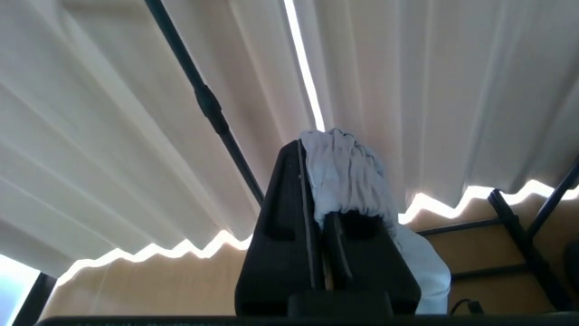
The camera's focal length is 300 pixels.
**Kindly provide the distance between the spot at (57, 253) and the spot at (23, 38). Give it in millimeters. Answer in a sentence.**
Measured point to point, the spot at (57, 253) and the spot at (23, 38) are 1119 mm apart.

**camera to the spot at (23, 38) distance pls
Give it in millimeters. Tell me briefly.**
The spot at (23, 38) is at a depth of 579 mm.

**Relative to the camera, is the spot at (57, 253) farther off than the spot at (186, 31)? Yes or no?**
Yes

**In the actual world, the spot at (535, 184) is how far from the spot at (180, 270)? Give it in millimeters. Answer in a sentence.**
Taking depth into account, the spot at (535, 184) and the spot at (180, 270) are 1408 mm apart.

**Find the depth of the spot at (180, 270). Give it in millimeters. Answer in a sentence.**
In camera coordinates, the spot at (180, 270) has a depth of 1266 mm.

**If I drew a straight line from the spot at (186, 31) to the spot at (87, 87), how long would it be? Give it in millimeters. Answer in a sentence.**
The distance separating the spot at (186, 31) and the spot at (87, 87) is roughly 301 mm.

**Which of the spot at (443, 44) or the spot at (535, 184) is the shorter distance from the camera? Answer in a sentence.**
From the camera's viewpoint, the closer of the spot at (443, 44) and the spot at (535, 184) is the spot at (443, 44).

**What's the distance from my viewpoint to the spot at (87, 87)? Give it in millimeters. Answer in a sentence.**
From the lens, the spot at (87, 87) is about 677 mm away.

